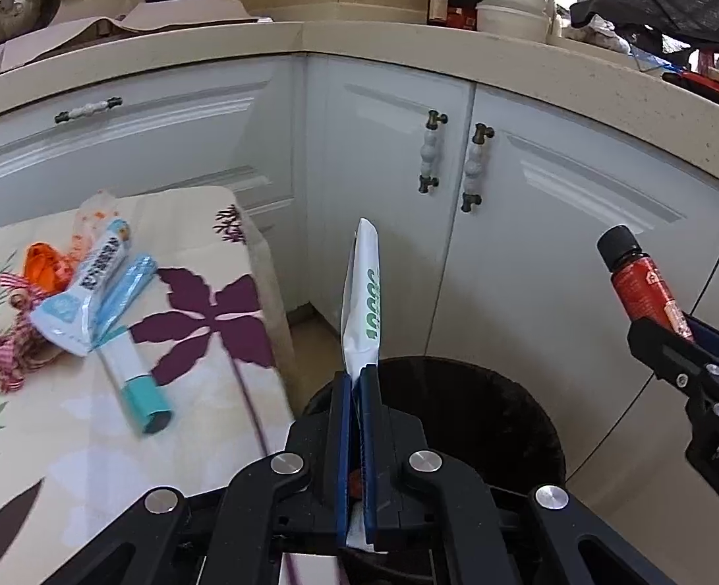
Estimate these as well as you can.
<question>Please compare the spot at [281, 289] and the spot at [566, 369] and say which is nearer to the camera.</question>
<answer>In the depth comparison of the spot at [281, 289] and the spot at [566, 369], the closer one is the spot at [566, 369].</answer>
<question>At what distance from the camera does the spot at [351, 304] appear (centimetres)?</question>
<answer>In this image, the depth of the spot at [351, 304] is roughly 14.5 cm.</answer>
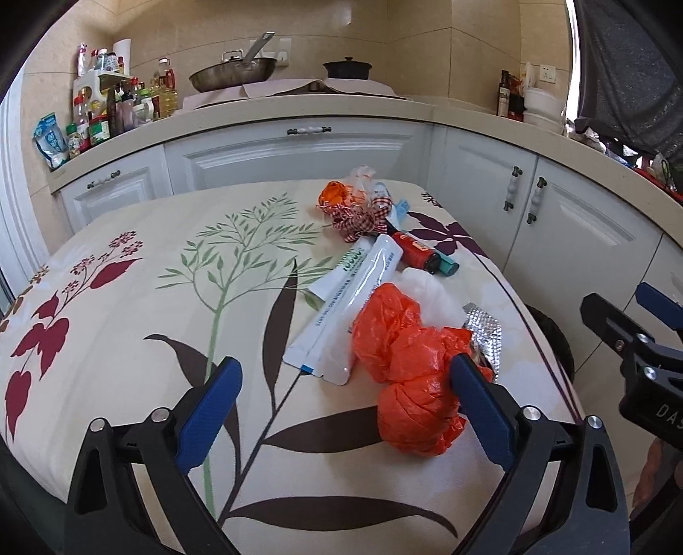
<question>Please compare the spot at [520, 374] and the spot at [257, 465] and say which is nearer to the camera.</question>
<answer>In the depth comparison of the spot at [520, 374] and the spot at [257, 465], the closer one is the spot at [257, 465].</answer>
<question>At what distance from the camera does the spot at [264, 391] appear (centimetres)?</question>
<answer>In this image, the depth of the spot at [264, 391] is roughly 13.9 cm.</answer>
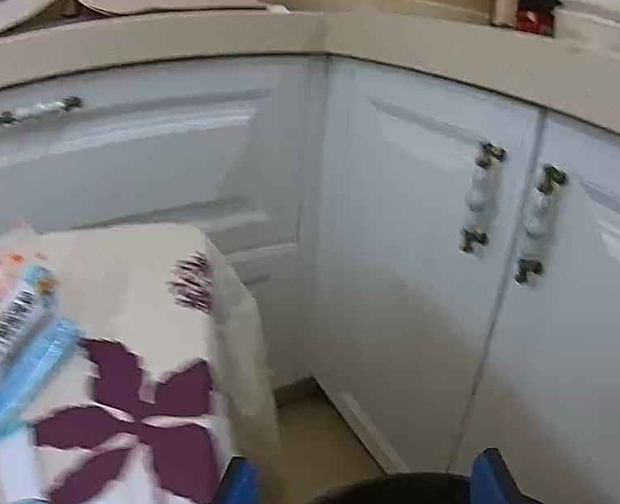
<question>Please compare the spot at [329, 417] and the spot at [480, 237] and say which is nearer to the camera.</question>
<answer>In the depth comparison of the spot at [329, 417] and the spot at [480, 237], the closer one is the spot at [480, 237].</answer>
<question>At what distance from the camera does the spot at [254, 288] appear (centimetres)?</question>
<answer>In this image, the depth of the spot at [254, 288] is roughly 84.9 cm.</answer>
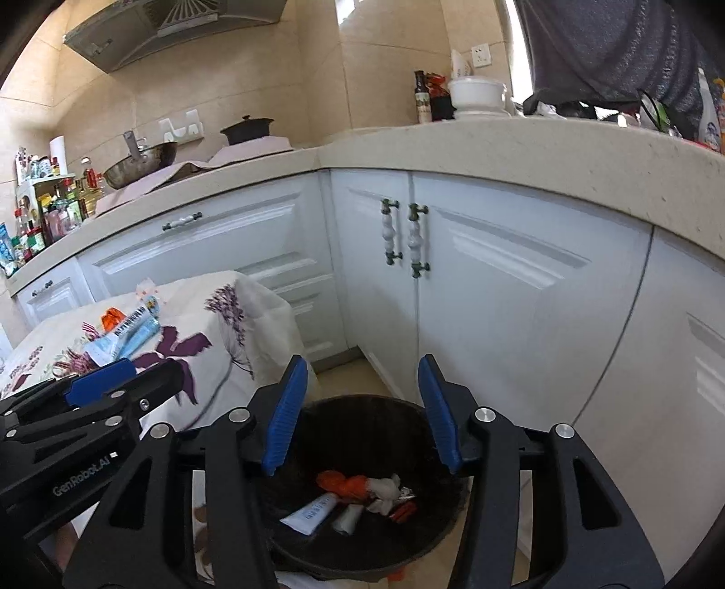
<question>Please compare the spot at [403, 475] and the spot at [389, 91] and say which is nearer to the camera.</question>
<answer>In the depth comparison of the spot at [403, 475] and the spot at [389, 91], the closer one is the spot at [403, 475].</answer>
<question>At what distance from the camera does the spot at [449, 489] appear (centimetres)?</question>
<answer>In this image, the depth of the spot at [449, 489] is roughly 26.8 cm.</answer>
